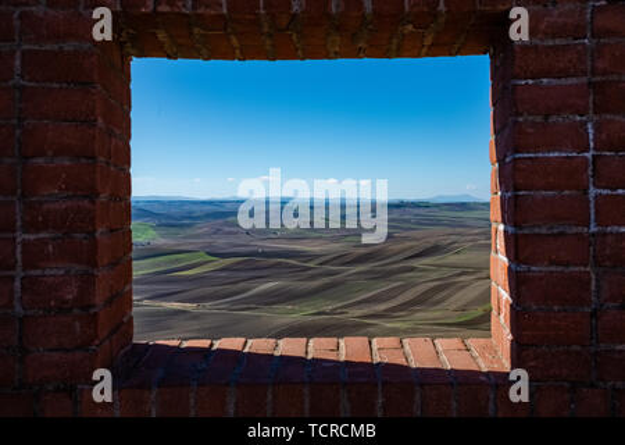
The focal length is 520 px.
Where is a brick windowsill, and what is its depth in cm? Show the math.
Position in the image: (310, 378)
Edge pixels: (81, 391), (506, 374)
Apparent span = √((506 − 81)² + (391 − 374)²) = 425 px
Physical span ≈ 122.0 cm
Distance from the camera = focal length × physical span ÷ apparent span = 520 × 122.0 ÷ 425 = 149.3 cm
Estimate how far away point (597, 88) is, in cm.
141.2
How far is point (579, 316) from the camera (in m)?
1.42
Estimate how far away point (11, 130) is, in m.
1.40
